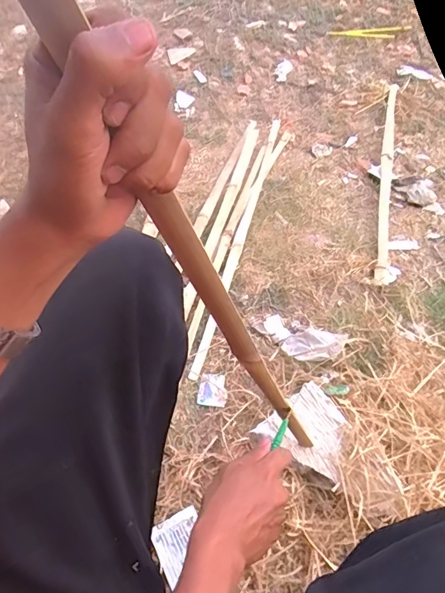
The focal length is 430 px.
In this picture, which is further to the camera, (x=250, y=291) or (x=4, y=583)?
(x=250, y=291)

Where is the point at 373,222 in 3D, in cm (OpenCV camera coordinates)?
(35.5, -17.4, 101.4)

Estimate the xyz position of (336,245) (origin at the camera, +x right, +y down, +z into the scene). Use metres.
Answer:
(0.257, -0.116, 0.968)

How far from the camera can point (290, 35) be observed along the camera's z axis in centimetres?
150.8

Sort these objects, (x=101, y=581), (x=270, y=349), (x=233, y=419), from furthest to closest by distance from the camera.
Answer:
1. (x=270, y=349)
2. (x=233, y=419)
3. (x=101, y=581)

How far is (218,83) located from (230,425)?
1120 mm

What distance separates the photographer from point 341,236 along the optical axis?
0.984 meters

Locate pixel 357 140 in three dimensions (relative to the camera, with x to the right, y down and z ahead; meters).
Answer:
(0.376, -0.435, 1.203)

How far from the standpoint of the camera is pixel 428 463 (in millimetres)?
612

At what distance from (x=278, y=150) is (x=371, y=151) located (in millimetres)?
254

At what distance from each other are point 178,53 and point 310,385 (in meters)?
1.247

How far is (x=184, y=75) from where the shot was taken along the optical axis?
4.660 ft

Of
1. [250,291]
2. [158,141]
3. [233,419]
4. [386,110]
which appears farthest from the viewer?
[386,110]

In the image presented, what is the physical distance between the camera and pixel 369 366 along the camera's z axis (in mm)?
776

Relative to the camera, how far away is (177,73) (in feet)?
4.597

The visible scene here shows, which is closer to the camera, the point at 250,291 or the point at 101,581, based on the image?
the point at 101,581

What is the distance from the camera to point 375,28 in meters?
1.542

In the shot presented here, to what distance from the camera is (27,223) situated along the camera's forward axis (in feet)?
0.693

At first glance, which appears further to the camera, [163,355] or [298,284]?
[298,284]

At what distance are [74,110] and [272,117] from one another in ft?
3.979

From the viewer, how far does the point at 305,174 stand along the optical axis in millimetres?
1123

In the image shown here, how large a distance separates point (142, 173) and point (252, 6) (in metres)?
1.714

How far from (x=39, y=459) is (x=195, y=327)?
1.704 feet
